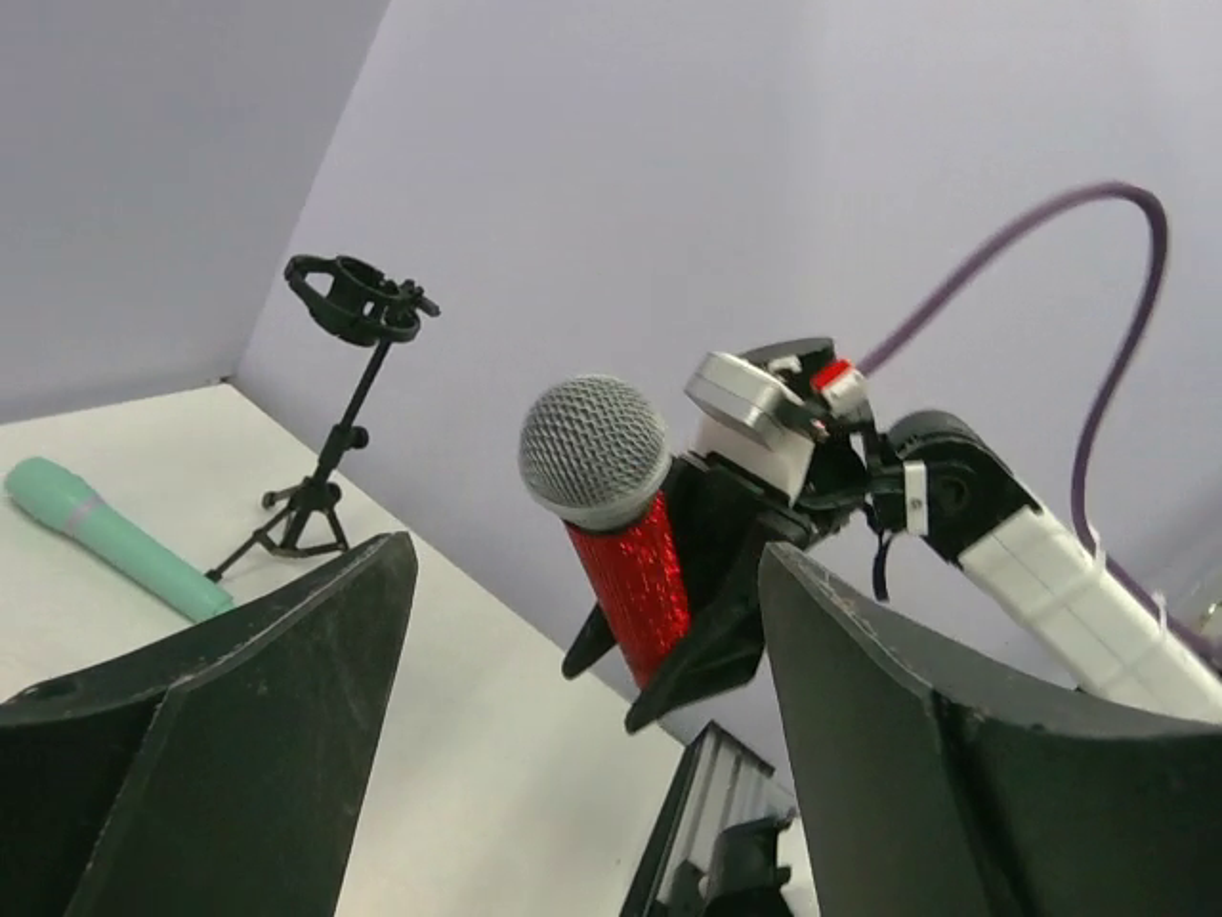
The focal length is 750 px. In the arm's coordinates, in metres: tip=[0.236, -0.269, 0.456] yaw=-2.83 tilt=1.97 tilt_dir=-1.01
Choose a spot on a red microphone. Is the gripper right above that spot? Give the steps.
Red microphone: pixel (592, 447)
Where the gripper would land: below the picture
Gap right in the picture ~ 0.009 m
Gap up in the picture ~ 0.107 m
Picture right, in the arm's axes = (cos(yaw), sin(yaw)) = (cos(-2.83), sin(-2.83)) = (-0.952, -0.307)
Picture up, in the arm's axes = (-sin(yaw), cos(yaw)) = (0.307, -0.952)
Move = gap right * picture right + gap up * picture up = 0.009 * (-0.952, -0.307) + 0.107 * (0.307, -0.952) = (0.024, -0.105) m
New position = tip + move = (0.236, -0.269) + (0.024, -0.105) = (0.260, -0.374) m
Length of the move = sqrt(0.024**2 + (-0.105)**2) = 0.108 m
Lined up (within 0.02 m)? 0.108 >= 0.02, so no
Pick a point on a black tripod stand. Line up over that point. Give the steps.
Black tripod stand: pixel (371, 310)
Where the gripper would land: below the picture
Gap right in the picture ~ -0.124 m
Gap up in the picture ~ 0.386 m
Picture right, in the arm's axes = (cos(yaw), sin(yaw)) = (cos(-2.83), sin(-2.83)) = (-0.952, -0.307)
Picture up, in the arm's axes = (-sin(yaw), cos(yaw)) = (0.307, -0.952)
Move = gap right * picture right + gap up * picture up = -0.124 * (-0.952, -0.307) + 0.386 * (0.307, -0.952) = (0.237, -0.329) m
New position = tip + move = (0.236, -0.269) + (0.237, -0.329) = (0.473, -0.598) m
Length of the move = sqrt(0.237**2 + (-0.329)**2) = 0.405 m
Lined up to begin with (within 0.02 m)? 0.405 >= 0.02, so no
